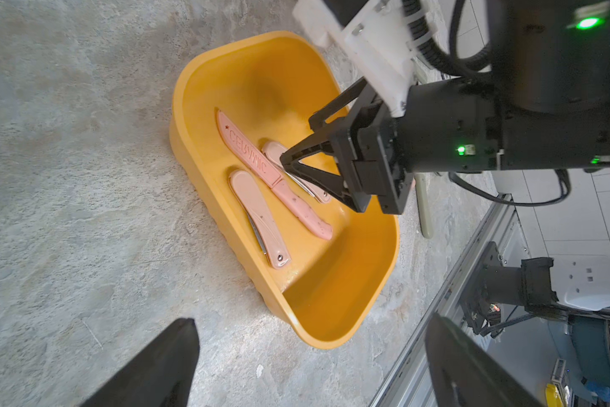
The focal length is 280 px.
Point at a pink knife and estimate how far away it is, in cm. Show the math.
Position in the image: (237, 140)
Opposite edges: (217, 120), (330, 238)
Size in pixels = sqrt((330 - 217)^2 + (238 - 120)^2) = 163 px
Actual size ≈ 16.5 cm
Distance = focal length * actual size / size in pixels = 280 * 16.5 / 163 = 28.3 cm
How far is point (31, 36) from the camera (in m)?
0.19
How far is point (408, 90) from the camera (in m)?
0.18
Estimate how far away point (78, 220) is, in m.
0.19
